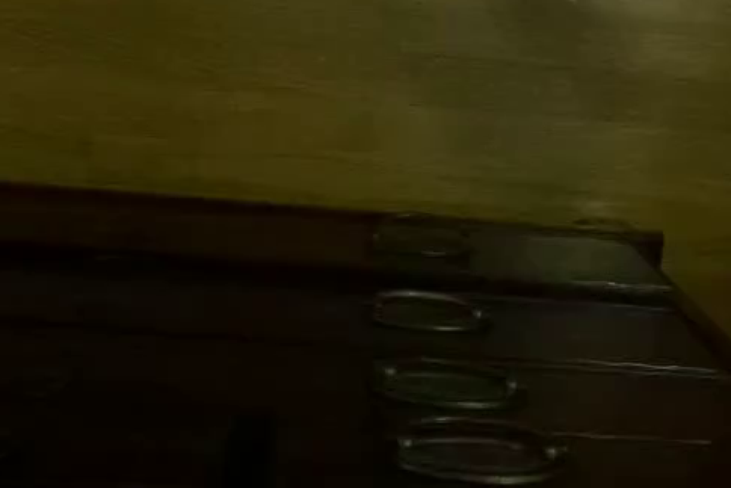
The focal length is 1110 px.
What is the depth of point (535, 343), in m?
0.842
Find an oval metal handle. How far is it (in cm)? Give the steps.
Position in the image: (450, 447)
Edges: (394, 443), (564, 459)
Apparent span = sqrt((564 - 394)**2 + (459 - 443)**2) = 171 px
Physical span ~ 9.8 cm
Distance from the camera = focal length * physical span / apparent span = 1110 * 9.8 / 171 = 63.6 cm
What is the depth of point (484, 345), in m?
0.833
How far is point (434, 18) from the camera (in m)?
1.255
